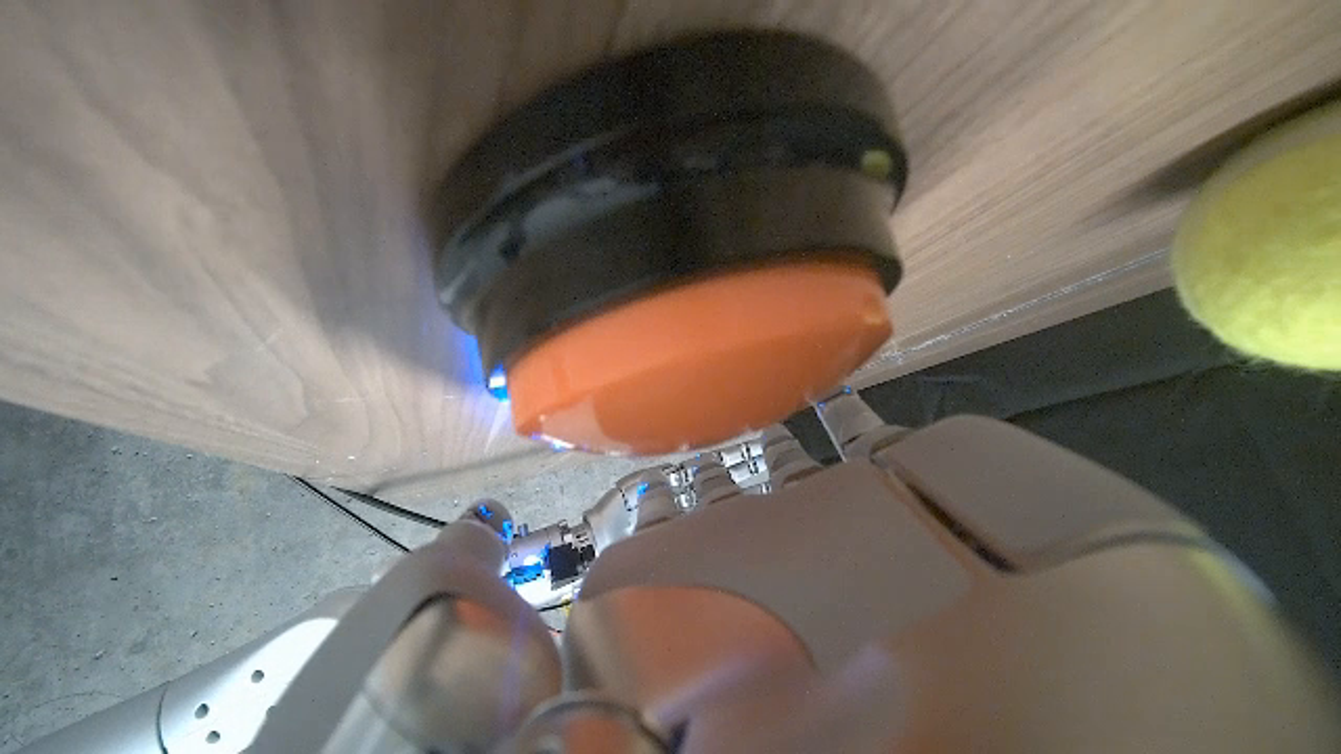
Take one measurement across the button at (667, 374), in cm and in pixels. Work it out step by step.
Real size ≈ 6.0 cm
Opposite edges: (513, 426), (885, 302)
Size in pixels = √((885 − 513)² + (426 − 302)²) = 392 px
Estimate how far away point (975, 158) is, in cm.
10.4
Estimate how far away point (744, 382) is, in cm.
7.3
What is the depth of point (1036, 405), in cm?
57.8
